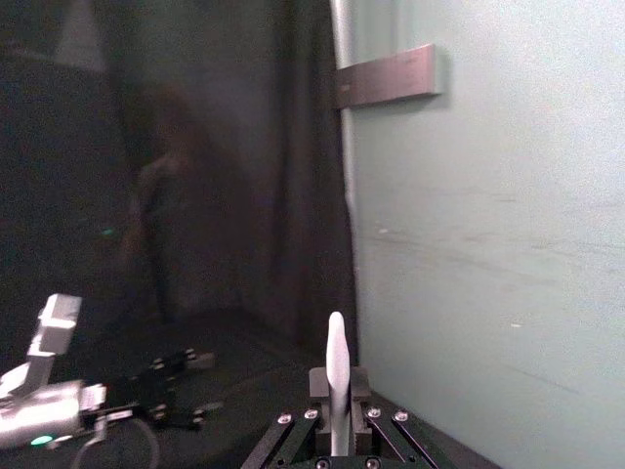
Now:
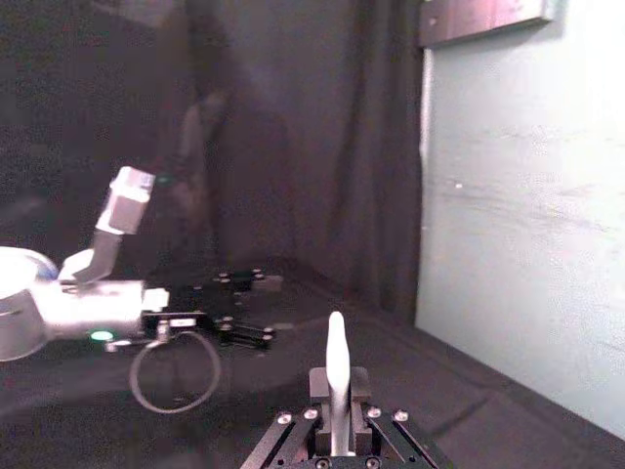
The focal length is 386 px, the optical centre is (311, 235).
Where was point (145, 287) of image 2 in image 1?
[81, 386]
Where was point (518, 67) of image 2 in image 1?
[420, 130]
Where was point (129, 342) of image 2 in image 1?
[70, 436]
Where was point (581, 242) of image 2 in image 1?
[485, 281]
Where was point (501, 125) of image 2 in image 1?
[412, 178]
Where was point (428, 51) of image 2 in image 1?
[345, 112]
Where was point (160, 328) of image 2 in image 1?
[98, 425]
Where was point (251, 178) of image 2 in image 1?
[191, 238]
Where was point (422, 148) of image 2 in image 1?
[348, 197]
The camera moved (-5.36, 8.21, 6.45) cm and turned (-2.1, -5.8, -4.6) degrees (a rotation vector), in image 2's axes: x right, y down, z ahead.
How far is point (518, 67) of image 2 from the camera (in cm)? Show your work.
Match in image 1: (420, 130)
Lens distortion: small
Without the rotation = (420, 130) rotated by (2.1, 5.8, 4.6) degrees = (474, 122)
Disparity in y = 122 − 67 = 55 px
Pixels from centre = 122 − 235 = -113 px
Depth = (focal length × move down − pixels from centre × move ahead) / disparity = (386 × 8.21 − (-113) × 6.45) / 55 = (3169.06 − (-728.85)) / 55 = 3897.91 / 55 = 70.9 cm
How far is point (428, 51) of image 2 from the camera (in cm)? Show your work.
Match in image 1: (345, 112)
Lens distortion: small
Without the rotation = (345, 112) rotated by (2.1, 5.8, 4.6) degrees = (396, 99)
Disparity in y = 99 − 51 = 48 px
Pixels from centre = 99 − 235 = -136 px
Depth = (focal length × move down − pixels from centre × move ahead) / disparity = (386 × 8.21 − (-136) × 6.45) / 48 = (3169.06 − (-877.2)) / 48 = 4046.26 / 48 = 84.3 cm
